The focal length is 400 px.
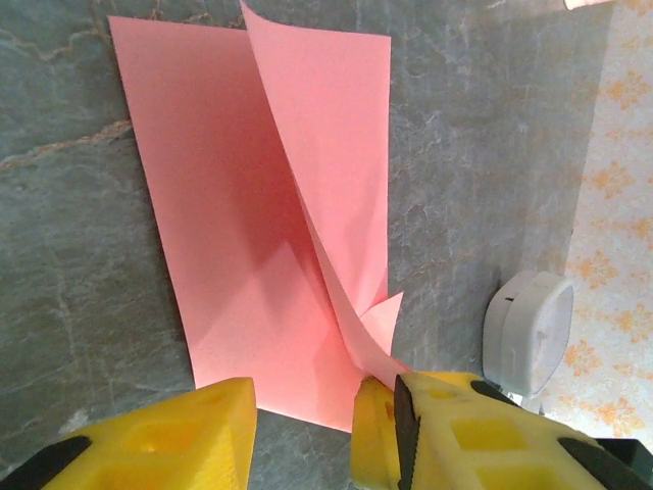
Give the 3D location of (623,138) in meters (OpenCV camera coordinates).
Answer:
(0.466, -0.166, 0.613)

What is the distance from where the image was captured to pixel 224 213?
0.376ft

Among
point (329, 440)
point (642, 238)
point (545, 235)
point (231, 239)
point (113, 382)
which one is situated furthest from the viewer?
point (642, 238)

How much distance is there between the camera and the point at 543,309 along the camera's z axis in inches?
11.66

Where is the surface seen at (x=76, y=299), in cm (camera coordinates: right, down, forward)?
(-5.4, 1.2, 8.8)

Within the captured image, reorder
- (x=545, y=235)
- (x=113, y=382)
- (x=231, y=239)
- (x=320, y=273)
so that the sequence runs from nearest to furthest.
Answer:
(x=113, y=382) → (x=231, y=239) → (x=320, y=273) → (x=545, y=235)

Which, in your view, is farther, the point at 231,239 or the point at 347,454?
the point at 347,454

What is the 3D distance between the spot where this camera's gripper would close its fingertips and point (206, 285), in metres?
0.046

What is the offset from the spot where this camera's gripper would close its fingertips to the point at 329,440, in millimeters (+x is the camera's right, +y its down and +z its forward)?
(2, 50, 80)

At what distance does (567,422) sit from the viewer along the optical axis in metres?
0.633

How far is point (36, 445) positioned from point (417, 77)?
19.0cm

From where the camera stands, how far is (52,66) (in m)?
0.078

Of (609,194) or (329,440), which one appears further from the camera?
(609,194)

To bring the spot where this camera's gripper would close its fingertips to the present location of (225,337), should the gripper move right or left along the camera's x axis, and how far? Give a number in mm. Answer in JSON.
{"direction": "left", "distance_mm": 30}

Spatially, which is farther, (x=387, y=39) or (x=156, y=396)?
(x=387, y=39)

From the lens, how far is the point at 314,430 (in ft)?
0.540

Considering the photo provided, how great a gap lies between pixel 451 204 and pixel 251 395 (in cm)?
18.2

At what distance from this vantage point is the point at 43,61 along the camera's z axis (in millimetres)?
77

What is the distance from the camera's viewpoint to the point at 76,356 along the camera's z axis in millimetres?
89

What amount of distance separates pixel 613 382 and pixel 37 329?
74.6cm

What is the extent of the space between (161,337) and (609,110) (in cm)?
75.7

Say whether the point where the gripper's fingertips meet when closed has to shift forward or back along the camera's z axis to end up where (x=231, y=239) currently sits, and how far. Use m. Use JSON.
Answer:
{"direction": "forward", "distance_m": 0.024}

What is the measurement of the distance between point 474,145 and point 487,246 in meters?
0.084

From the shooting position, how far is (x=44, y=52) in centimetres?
7.7

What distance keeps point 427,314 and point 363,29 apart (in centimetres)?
15.4

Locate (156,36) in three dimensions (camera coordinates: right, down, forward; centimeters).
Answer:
(-3.8, -4.9, 9.2)

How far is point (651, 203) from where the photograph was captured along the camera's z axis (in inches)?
23.10
